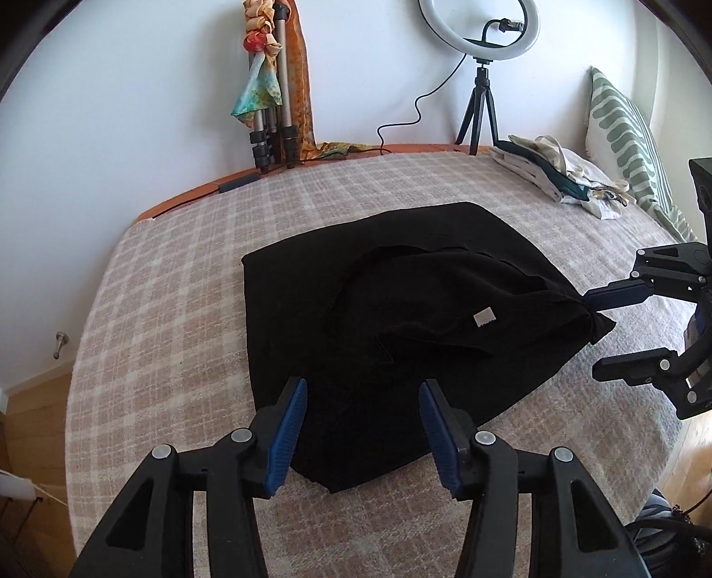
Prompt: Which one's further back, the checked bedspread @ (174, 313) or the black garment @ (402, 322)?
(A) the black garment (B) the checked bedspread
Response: (B) the checked bedspread

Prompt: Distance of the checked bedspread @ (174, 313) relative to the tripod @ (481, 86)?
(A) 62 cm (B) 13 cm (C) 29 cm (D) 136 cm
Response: (A) 62 cm

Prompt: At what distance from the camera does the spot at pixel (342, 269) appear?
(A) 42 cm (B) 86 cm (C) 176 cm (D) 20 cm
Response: (D) 20 cm

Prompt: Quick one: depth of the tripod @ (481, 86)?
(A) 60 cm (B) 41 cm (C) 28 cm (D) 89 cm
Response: (B) 41 cm

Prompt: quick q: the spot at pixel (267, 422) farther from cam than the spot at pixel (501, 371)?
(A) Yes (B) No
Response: (B) No

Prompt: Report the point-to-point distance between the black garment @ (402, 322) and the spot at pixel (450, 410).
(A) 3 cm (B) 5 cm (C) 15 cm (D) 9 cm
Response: (D) 9 cm

